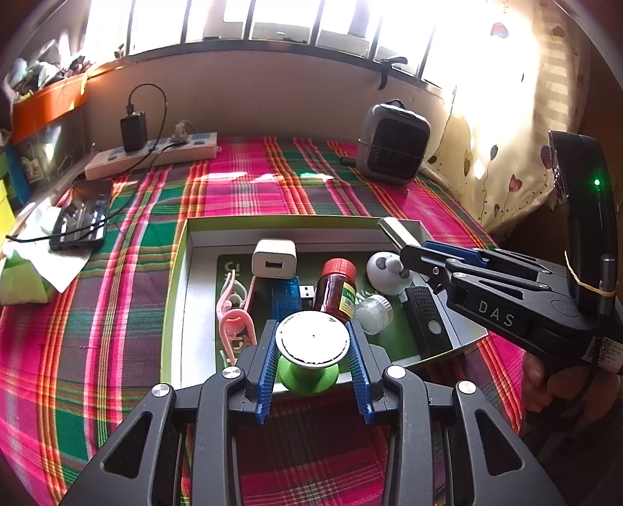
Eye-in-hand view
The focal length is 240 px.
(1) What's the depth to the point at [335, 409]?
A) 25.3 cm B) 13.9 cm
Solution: B
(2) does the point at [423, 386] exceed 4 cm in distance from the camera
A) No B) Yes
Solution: B
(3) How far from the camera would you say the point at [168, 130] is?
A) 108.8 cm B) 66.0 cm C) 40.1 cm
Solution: C
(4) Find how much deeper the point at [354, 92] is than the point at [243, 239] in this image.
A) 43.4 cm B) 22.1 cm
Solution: B
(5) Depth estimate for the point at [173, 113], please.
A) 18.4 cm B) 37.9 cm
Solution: B
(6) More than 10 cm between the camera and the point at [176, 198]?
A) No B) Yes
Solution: B
